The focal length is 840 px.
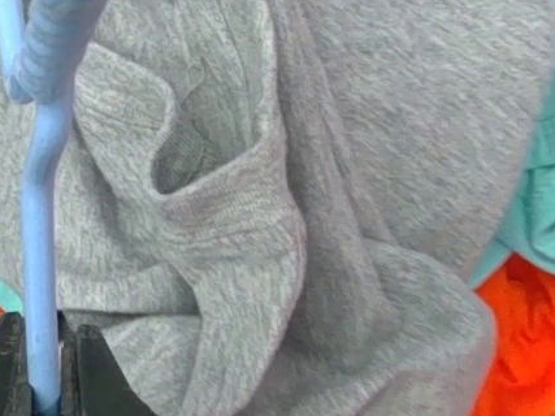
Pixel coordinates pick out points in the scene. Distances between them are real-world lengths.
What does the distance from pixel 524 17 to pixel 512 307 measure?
0.114 meters

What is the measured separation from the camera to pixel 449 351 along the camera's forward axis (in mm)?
239

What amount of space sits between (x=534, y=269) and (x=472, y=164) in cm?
7.7

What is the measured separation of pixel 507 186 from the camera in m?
0.272

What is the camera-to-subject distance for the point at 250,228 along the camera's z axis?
7.87 inches

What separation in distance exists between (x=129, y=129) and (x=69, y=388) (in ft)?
0.399

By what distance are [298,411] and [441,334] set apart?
0.144 ft

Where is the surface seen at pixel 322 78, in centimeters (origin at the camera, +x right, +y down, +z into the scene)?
(1.1, -3.4, 23.7)

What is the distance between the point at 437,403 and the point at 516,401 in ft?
0.336

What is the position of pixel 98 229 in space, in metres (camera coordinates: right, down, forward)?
(-0.048, 0.006, 0.220)

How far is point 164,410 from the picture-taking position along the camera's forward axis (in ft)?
0.651

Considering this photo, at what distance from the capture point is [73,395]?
10.4cm

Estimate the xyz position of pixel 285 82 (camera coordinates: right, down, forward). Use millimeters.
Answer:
(1, -32, 223)

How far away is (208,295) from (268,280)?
0.017 metres

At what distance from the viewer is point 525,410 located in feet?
1.078

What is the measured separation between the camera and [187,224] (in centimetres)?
20.1

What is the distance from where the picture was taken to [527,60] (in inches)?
10.47

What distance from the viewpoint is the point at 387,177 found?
0.270 meters
